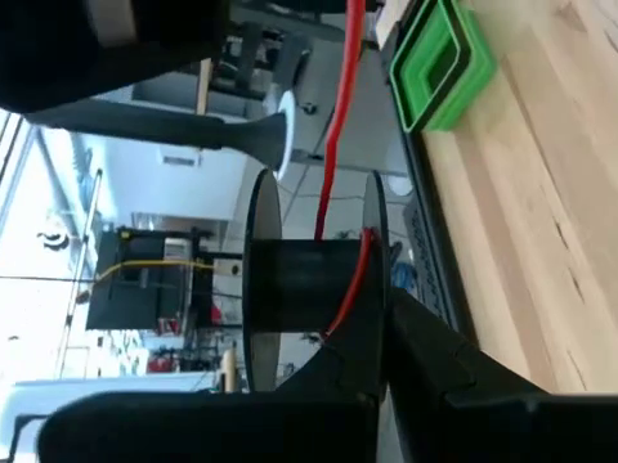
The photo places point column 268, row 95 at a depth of 3.3 metres.
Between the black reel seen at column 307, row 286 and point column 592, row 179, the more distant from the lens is point column 592, row 179.
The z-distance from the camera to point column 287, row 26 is 2.4 metres.
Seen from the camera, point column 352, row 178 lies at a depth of 2.7 metres.
